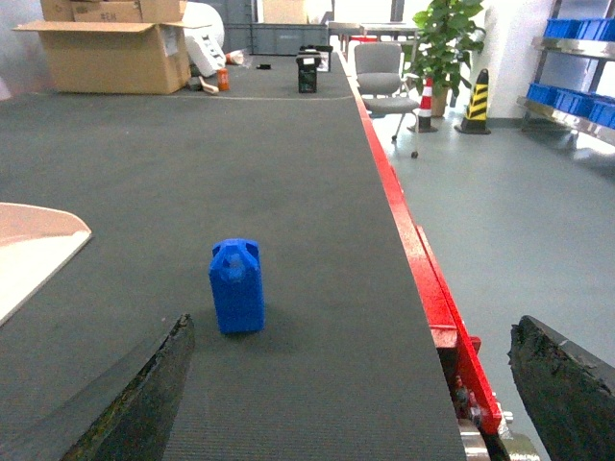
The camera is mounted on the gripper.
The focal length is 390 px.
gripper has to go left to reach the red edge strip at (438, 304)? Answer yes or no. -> no
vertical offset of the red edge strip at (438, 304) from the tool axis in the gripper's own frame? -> The gripper should go 22.2 cm down.
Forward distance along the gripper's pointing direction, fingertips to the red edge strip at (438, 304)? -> Roughly 27.6 cm ahead of the tips.
